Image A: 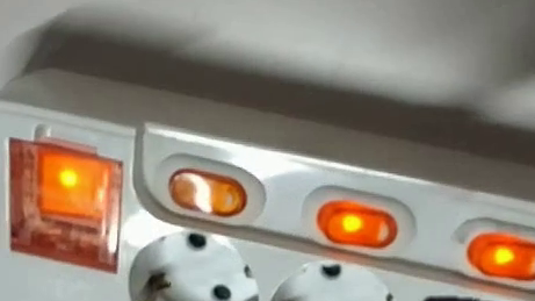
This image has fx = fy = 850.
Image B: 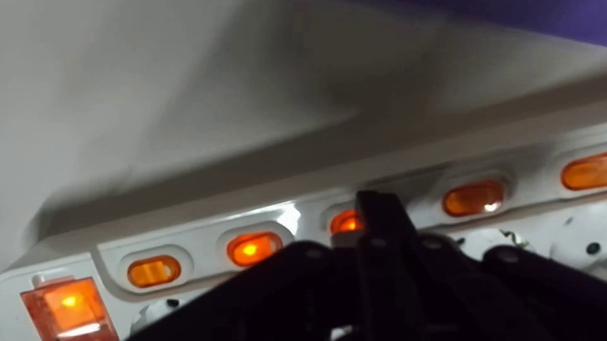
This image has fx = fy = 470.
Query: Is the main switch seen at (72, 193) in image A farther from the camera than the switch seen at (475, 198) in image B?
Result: yep
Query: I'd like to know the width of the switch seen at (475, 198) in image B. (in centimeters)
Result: 1.2
